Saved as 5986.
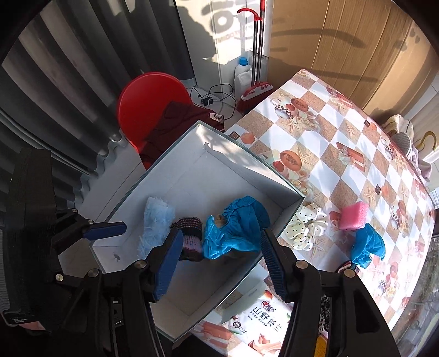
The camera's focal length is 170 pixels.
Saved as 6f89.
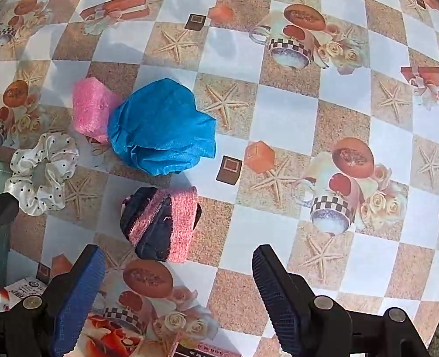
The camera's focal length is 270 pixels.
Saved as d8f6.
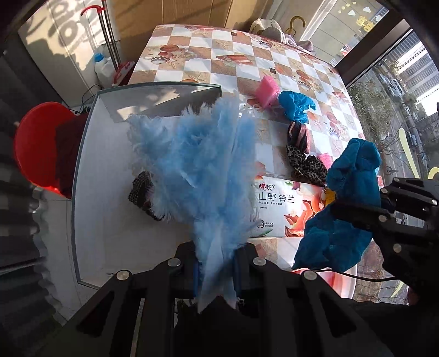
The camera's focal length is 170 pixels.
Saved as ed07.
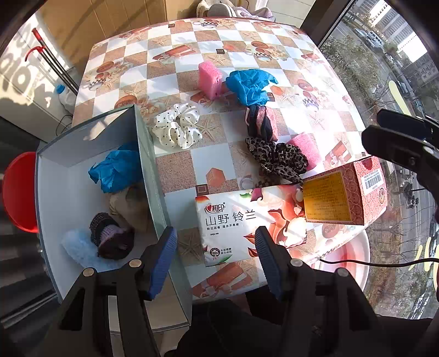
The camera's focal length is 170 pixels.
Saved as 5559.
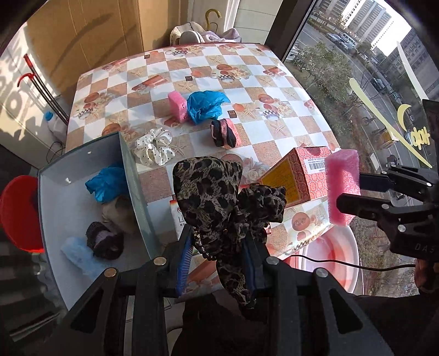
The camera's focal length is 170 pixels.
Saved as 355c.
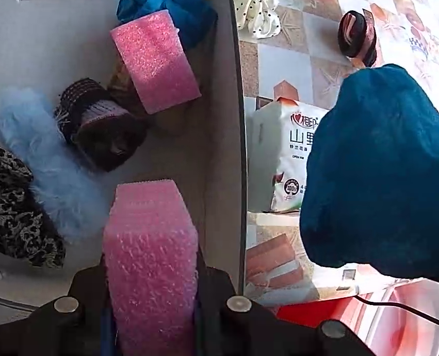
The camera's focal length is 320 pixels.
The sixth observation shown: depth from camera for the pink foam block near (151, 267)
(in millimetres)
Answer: About 74 mm from the camera.
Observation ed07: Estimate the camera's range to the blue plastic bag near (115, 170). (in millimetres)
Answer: It's roughly 191 mm from the lens.
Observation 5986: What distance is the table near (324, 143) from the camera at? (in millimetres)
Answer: 339 mm.
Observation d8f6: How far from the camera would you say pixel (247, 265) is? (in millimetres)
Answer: Maybe 78 mm.
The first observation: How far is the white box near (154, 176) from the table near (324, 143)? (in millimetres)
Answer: Straight line: 372 mm.
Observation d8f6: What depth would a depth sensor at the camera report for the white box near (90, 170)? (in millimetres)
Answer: It's about 204 mm away.
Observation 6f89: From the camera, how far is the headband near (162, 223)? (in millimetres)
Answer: I'd estimate 221 mm.
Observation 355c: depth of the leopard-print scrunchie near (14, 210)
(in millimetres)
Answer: The camera is 193 mm from the leopard-print scrunchie near (14, 210).
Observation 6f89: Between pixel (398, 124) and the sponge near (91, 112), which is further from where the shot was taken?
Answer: Pixel (398, 124) is the more distant one.
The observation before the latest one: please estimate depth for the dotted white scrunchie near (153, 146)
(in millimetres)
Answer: Around 294 mm.
